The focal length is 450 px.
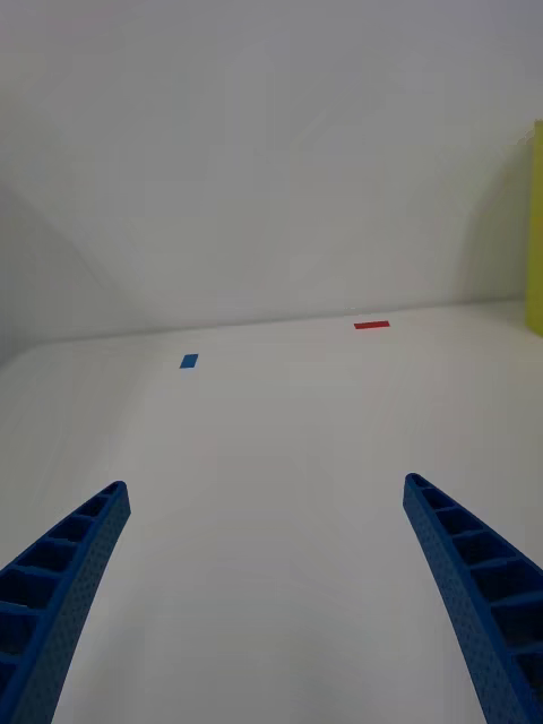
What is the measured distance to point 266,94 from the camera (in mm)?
496

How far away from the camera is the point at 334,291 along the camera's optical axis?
0.62m

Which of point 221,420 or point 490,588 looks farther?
point 221,420

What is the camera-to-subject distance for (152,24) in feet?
1.51

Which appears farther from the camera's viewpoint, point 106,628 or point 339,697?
point 106,628

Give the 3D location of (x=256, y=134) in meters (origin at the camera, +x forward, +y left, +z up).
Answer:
(0.517, 0.016, 0.270)

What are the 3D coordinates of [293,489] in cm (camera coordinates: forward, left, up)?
(35.3, -1.9, -9.9)

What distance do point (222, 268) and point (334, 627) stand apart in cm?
46.5

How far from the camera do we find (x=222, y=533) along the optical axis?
321 millimetres

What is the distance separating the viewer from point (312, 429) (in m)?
0.42

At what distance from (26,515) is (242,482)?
182mm

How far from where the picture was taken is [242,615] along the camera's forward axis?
262 millimetres

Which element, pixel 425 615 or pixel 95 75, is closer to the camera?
pixel 425 615

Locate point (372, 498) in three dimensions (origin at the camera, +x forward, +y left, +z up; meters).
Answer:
(0.334, -0.077, -0.101)

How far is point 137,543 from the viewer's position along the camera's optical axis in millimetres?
322

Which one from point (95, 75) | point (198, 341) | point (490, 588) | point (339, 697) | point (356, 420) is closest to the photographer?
point (490, 588)

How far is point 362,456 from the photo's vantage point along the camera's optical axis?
0.38m

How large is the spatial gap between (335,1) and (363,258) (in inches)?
10.94

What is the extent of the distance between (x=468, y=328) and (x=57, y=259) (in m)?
0.55

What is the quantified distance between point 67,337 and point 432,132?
56.8cm

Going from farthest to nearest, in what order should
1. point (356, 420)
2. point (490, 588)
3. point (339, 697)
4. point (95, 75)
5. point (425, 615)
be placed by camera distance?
1. point (95, 75)
2. point (356, 420)
3. point (425, 615)
4. point (339, 697)
5. point (490, 588)

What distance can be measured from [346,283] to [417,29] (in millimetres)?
289

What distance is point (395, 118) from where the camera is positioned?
1.666ft
